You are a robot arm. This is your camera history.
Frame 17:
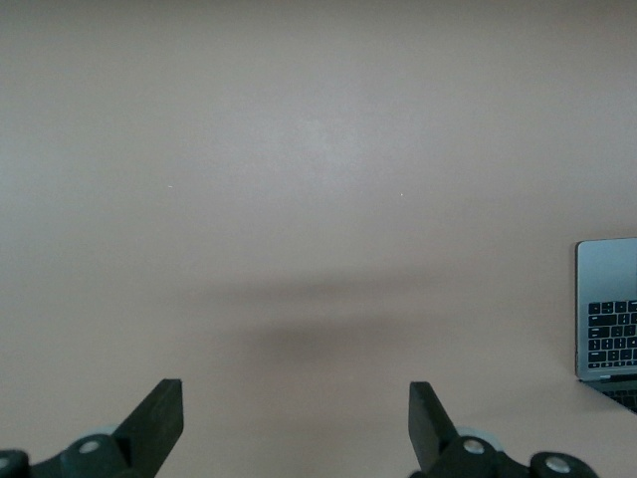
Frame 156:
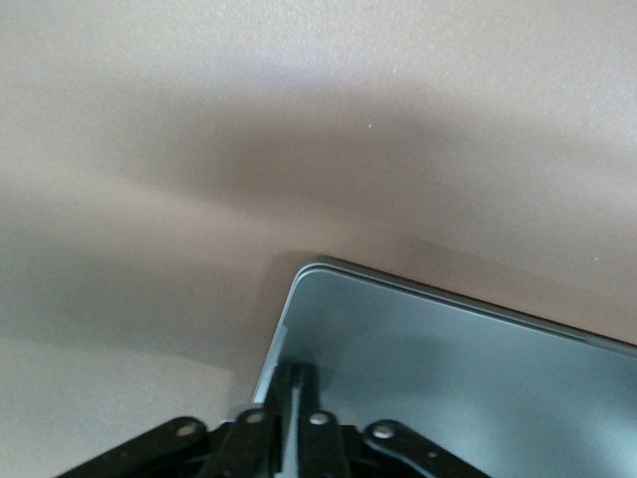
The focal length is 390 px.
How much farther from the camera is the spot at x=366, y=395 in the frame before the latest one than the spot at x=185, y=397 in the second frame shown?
40.0 centimetres.
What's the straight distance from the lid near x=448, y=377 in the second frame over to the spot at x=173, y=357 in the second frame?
12.2 centimetres.
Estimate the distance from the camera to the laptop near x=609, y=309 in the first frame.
56.2 centimetres.
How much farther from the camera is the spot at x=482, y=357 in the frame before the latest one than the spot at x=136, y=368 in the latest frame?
40.3 centimetres.
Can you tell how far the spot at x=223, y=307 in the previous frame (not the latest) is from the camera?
56.5 centimetres.
